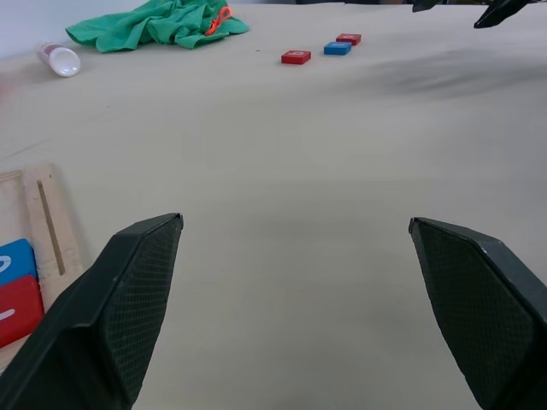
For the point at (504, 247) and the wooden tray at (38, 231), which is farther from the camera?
wooden tray at (38, 231)
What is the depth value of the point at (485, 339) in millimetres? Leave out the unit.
68
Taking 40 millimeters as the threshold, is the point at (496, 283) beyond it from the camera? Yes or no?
Yes.
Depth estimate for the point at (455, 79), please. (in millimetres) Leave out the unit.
322
